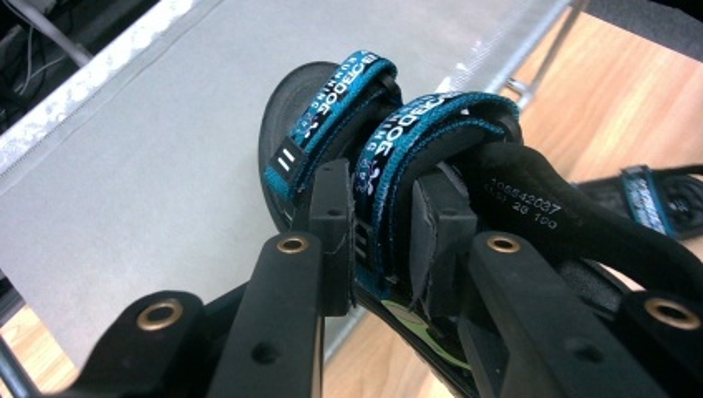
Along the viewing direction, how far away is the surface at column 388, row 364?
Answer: 350 millimetres
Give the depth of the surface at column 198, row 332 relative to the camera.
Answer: 63 millimetres
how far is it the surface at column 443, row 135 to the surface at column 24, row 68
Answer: 2012 millimetres
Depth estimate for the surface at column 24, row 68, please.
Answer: 1478 millimetres
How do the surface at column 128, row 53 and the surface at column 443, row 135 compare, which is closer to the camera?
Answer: the surface at column 443, row 135
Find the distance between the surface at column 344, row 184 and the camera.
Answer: 101 millimetres
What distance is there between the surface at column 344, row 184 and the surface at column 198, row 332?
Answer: 53 millimetres
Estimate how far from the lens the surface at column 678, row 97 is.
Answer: 412 millimetres
